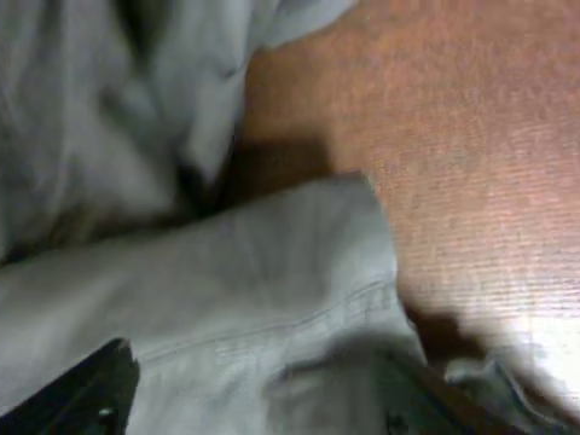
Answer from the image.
Input: Align with the grey cloth at pixel [56, 106]: left or right? Return JSON.
Output: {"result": "left"}
Input: How far does the hand have to reach forward to get level with the grey cloth at pixel [56, 106]? (Unit: cm) Return JSON.
Output: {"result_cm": 5.4}
Input: which way in the cam pic up or down so the jaws face the grey cloth at pixel [56, 106]
Return JSON.
Output: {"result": "up"}
